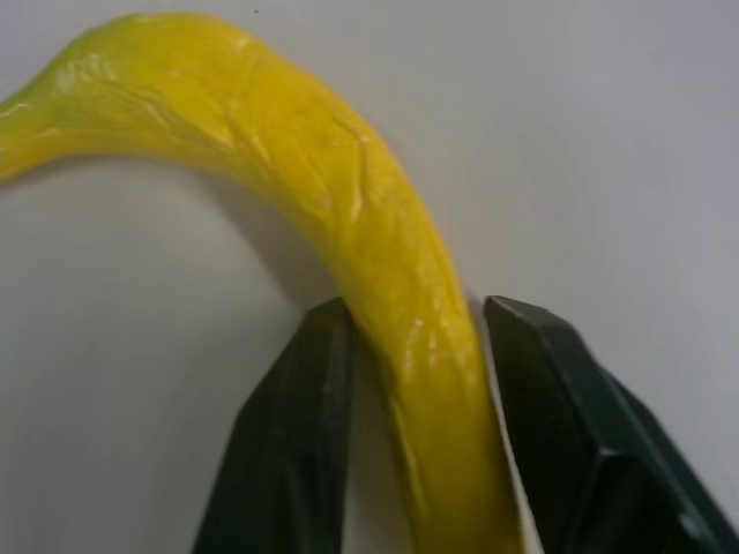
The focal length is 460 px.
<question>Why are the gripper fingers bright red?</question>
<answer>They aren't red; the gripper fingers are dark, nearly black.</answer>
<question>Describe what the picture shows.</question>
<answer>A curved yellow banana with a greenish end lies on a plain pale surface, between two dark gripper fingers.</answer>
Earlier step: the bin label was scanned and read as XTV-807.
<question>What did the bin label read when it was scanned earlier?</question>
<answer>XTV-807</answer>
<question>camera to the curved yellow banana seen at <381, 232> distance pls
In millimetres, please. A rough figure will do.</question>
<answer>The curved yellow banana seen at <381, 232> sits about 76 mm away.</answer>
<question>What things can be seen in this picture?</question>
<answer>A banana and two dark gripper fingers</answer>
